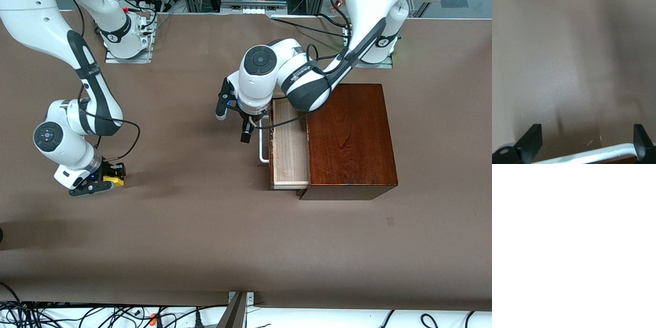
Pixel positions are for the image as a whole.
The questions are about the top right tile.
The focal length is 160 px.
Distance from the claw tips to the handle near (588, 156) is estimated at 4.0 centimetres.
